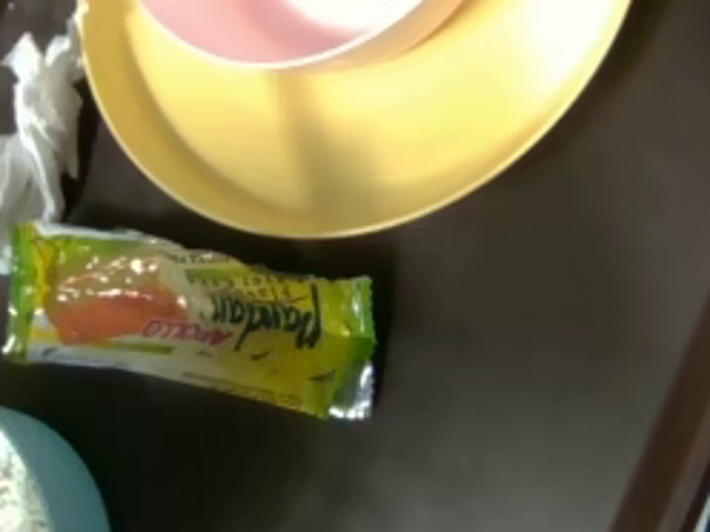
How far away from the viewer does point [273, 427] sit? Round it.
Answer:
Approx. 0.29 m
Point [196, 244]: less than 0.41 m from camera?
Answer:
Yes
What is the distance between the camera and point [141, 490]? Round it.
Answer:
Approx. 0.31 m
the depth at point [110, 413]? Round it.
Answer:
Approx. 0.32 m
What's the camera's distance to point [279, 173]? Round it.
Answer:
Approx. 0.30 m
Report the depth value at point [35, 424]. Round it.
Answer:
Approx. 0.31 m
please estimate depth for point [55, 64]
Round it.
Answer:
Approx. 0.32 m
